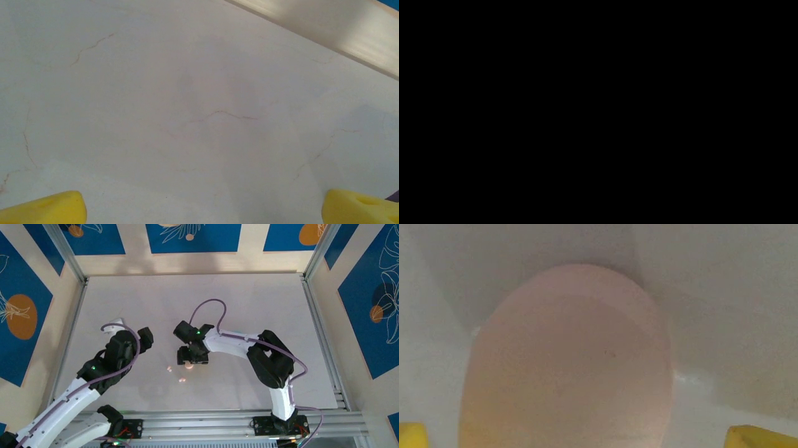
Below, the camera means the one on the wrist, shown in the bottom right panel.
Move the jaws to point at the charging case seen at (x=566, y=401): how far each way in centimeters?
left 0.2 cm and up 1.5 cm
